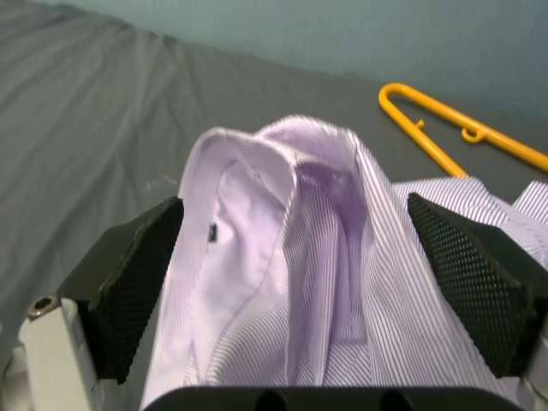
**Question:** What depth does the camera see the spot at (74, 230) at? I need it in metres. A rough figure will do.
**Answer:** approximately 0.29 m

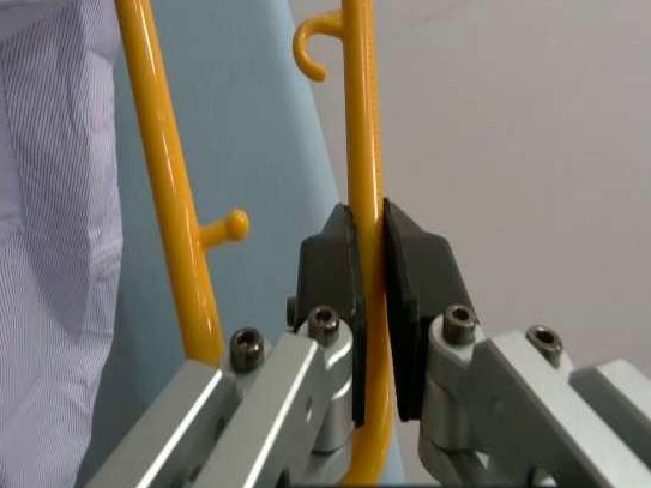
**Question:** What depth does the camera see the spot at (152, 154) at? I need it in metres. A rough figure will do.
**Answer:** approximately 0.13 m

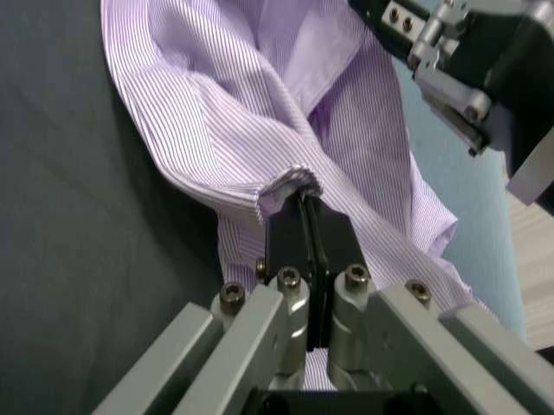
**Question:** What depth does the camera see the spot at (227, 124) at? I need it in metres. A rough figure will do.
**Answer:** approximately 0.19 m

